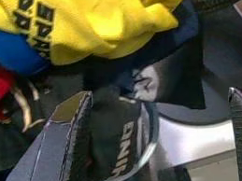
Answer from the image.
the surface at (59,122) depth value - 0.09 m
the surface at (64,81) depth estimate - 0.32 m
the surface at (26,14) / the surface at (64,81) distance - 0.07 m
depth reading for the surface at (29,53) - 0.30 m
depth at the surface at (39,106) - 0.32 m
